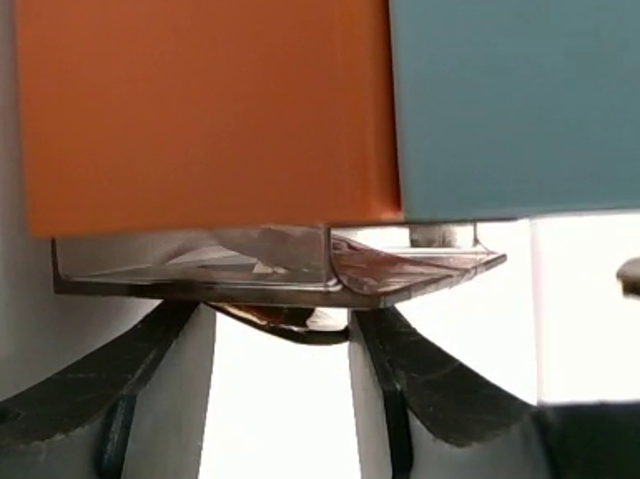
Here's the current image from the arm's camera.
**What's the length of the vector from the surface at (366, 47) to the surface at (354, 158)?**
0.5 inches

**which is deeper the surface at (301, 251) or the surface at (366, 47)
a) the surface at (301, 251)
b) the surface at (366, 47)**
a

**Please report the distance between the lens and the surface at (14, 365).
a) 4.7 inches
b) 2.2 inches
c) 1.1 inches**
a

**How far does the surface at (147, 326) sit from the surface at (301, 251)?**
1.3 inches

